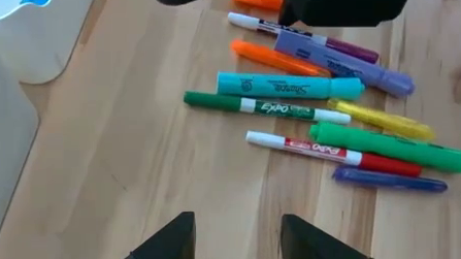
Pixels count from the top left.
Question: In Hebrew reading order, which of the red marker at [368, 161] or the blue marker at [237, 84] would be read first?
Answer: the red marker

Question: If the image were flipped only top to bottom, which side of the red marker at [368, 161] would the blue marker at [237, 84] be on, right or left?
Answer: left

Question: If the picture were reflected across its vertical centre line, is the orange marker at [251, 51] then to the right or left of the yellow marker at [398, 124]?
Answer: right

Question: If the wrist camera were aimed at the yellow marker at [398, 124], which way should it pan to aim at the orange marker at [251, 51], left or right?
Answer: left

